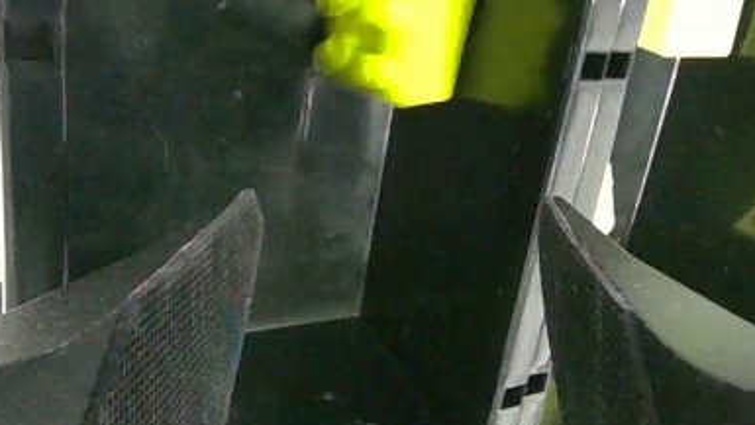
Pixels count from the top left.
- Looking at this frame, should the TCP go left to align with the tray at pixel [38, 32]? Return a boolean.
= True
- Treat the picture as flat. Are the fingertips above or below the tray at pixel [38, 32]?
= Below
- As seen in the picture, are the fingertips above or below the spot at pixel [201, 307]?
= Above
